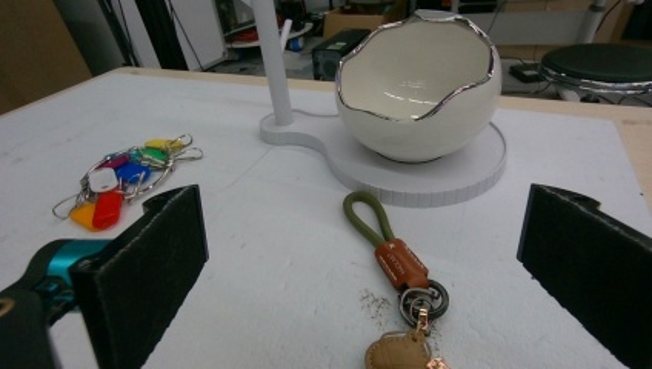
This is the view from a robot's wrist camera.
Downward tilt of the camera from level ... 38 degrees
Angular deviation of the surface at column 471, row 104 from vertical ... 1 degree
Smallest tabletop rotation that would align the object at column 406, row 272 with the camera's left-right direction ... 67 degrees
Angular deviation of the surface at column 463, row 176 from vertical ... 88 degrees
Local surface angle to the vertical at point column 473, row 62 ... 4 degrees
